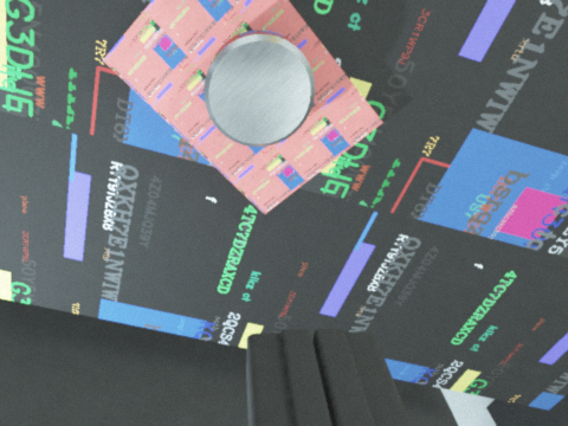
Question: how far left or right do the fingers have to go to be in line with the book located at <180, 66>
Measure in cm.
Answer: 5.8 cm left or so.

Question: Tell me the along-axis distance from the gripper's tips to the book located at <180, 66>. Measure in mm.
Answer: Approximately 271 mm.

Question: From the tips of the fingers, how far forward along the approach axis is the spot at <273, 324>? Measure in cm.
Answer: 28.2 cm forward.

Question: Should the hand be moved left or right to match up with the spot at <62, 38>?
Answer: Left, judging by the image.

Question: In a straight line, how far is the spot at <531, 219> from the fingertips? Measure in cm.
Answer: 43.0 cm away.

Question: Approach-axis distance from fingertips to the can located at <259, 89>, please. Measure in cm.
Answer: 23.4 cm.

